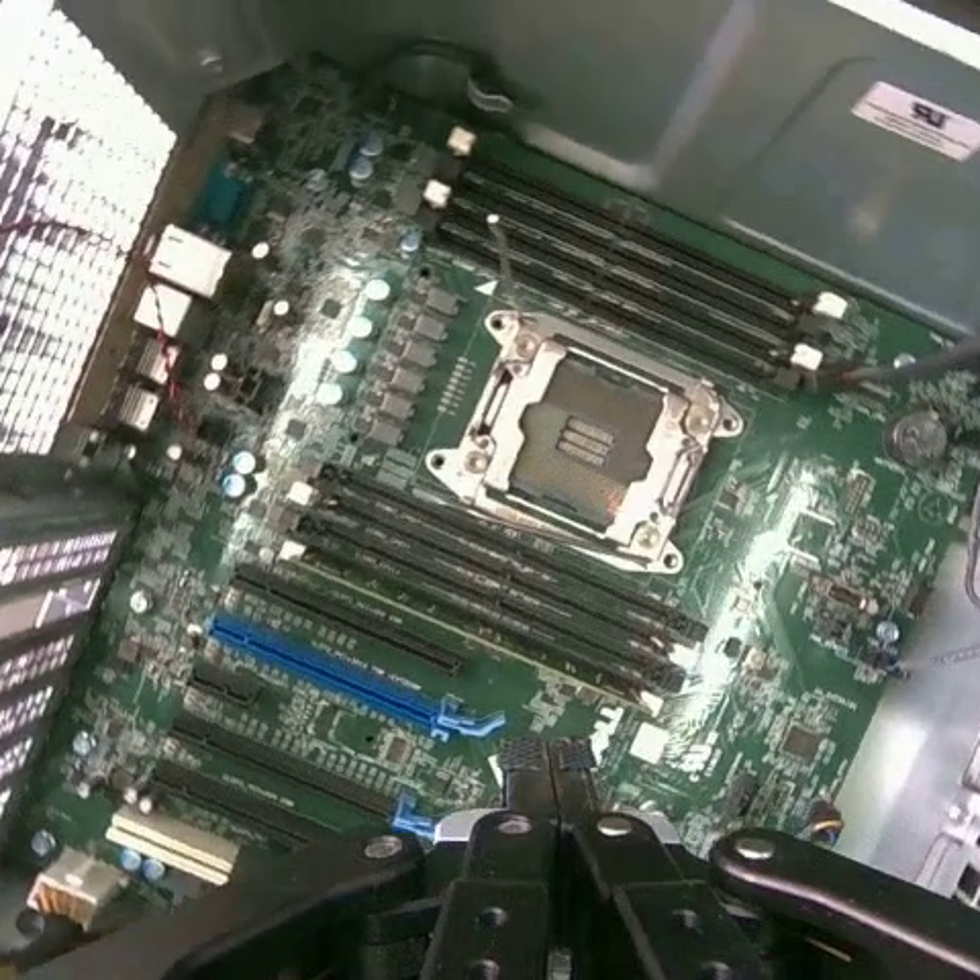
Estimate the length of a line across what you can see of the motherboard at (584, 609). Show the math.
Real size ≈ 29.5 cm
Edge pixels: (137, 448), (873, 713)
Apparent size = √((873 - 137)² + (713 - 448)²) = 782 px
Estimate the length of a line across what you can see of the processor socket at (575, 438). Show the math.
Real size ≈ 8.3 cm
Edge pixels: (480, 398), (688, 486)
Apparent size = √((688 - 480)² + (486 - 398)²) = 226 px
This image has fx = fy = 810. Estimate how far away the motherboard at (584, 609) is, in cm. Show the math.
Depth = focal length × real size / apparent size = 810 × 29.5 / 782 = 30.6 cm
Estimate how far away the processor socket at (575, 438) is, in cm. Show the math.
Depth = focal length × real size / apparent size = 810 × 8.3 / 226 = 29.7 cm
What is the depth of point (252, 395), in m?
0.29
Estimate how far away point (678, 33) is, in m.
0.20
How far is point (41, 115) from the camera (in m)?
0.19
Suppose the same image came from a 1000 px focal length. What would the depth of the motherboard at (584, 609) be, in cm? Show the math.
Depth = focal length × real size / apparent size = 1000 × 29.5 / 782 = 37.7 cm
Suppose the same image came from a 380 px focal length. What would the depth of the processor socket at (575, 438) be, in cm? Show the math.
Depth = focal length × real size / apparent size = 380 × 8.3 / 226 = 14.0 cm
